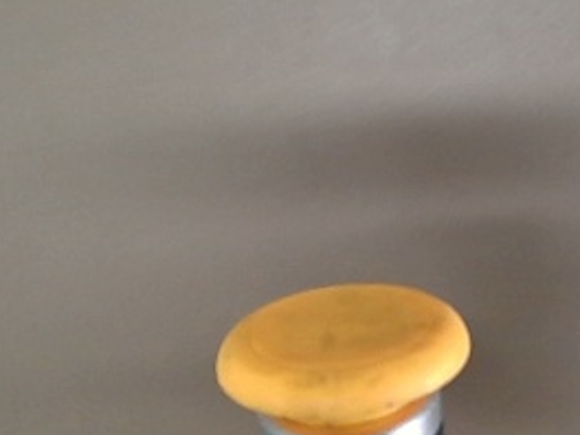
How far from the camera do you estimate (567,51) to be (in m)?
0.308

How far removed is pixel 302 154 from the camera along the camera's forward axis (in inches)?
13.11

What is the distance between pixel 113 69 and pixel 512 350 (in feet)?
0.620

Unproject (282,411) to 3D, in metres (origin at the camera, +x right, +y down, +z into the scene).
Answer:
(-0.001, 0.029, 0.127)

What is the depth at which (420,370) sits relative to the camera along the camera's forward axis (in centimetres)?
12.7

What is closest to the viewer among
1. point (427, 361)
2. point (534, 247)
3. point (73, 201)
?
point (427, 361)

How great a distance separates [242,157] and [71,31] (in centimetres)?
7.8

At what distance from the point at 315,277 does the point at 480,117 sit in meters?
0.090

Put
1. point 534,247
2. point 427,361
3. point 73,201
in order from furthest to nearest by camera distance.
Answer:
1. point 73,201
2. point 534,247
3. point 427,361

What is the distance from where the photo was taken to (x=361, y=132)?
12.88 inches

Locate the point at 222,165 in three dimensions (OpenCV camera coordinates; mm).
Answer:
(-25, -20, 340)

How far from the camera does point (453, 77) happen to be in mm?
317

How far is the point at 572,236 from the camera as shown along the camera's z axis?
31.8 centimetres

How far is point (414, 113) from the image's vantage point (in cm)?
32.2

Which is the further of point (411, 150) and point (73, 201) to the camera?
point (73, 201)

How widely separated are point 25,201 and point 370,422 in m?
0.261

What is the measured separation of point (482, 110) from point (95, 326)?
0.178 m

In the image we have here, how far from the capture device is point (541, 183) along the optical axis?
0.317 m

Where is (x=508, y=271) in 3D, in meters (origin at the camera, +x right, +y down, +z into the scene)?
(0.085, 0.021, 0.325)

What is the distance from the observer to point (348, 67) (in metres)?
0.324

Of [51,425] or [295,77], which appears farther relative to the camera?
[51,425]

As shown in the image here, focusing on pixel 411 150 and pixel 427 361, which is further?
pixel 411 150

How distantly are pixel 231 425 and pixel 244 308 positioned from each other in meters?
0.051
